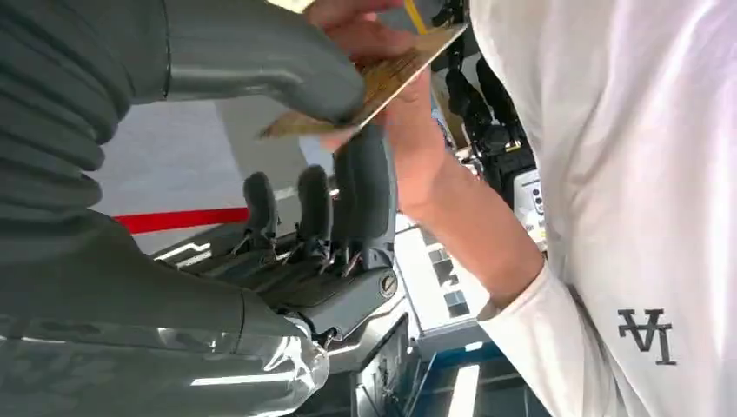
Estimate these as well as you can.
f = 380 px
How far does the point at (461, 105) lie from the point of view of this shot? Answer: 2.21 meters.
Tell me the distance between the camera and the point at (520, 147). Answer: 2.02 meters.
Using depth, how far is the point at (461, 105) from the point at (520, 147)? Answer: 0.43 meters.
